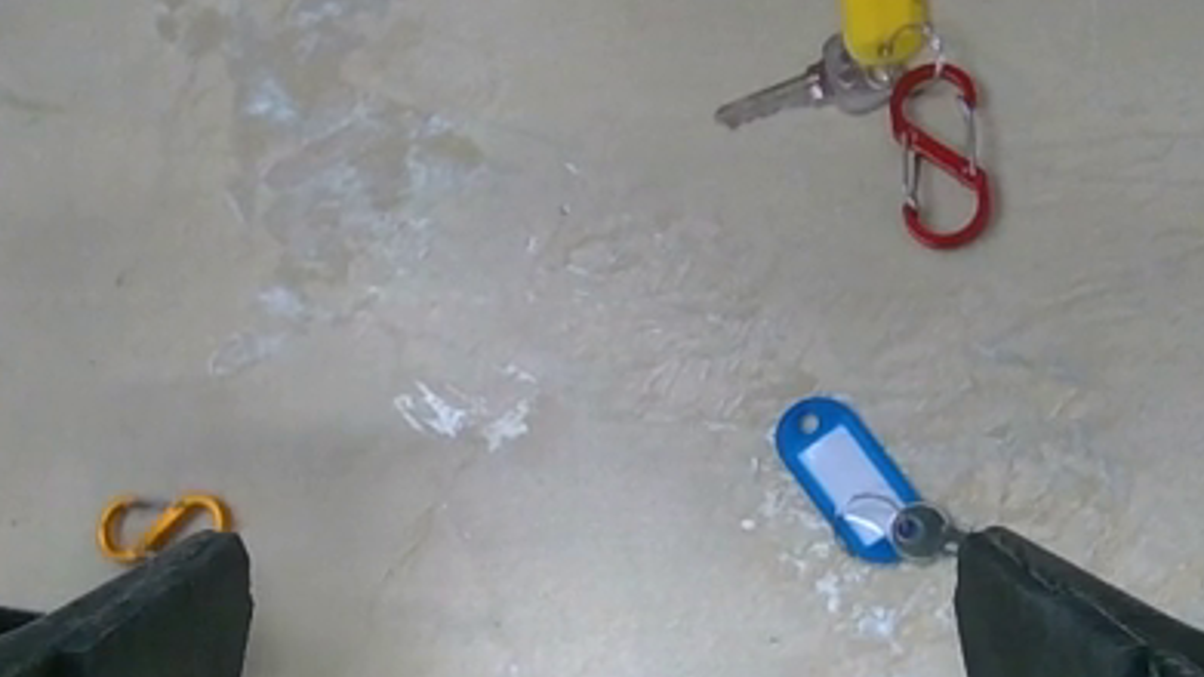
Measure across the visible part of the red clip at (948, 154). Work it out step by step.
True span ≈ 1.9 cm
Opposite edges: (905, 160), (978, 151)
Apparent span = √((978 − 905)² + (160 − 151)²) = 74 px
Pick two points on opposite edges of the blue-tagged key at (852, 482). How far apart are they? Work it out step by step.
True span ≈ 4.9 cm
Opposite edges: (792, 411), (913, 554)
Apparent span = √((913 − 792)² + (554 − 411)²) = 187 px
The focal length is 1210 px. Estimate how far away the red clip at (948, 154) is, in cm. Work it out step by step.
Depth = focal length × true span ÷ apparent span = 1210 × 1.9 ÷ 74 = 31.1 cm
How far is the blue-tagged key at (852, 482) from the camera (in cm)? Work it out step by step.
Depth = focal length × true span ÷ apparent span = 1210 × 4.9 ÷ 187 = 31.7 cm
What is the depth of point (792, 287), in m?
0.330
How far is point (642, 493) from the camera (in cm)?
33.5
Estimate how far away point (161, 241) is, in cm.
41.8
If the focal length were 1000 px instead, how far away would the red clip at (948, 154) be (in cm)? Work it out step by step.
Depth = focal length × true span ÷ apparent span = 1000 × 1.9 ÷ 74 = 25.7 cm
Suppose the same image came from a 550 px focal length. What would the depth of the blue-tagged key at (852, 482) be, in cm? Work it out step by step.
Depth = focal length × true span ÷ apparent span = 550 × 4.9 ÷ 187 = 14.4 cm
